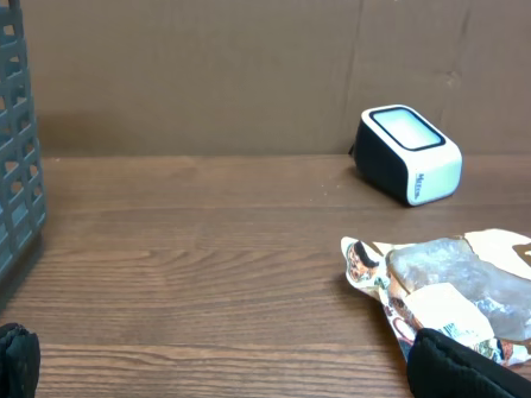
left/right shift for the packet at pixel (485,285)	20.9 cm to the right
end effector to the packet at pixel (485,285) axial	17.1 cm
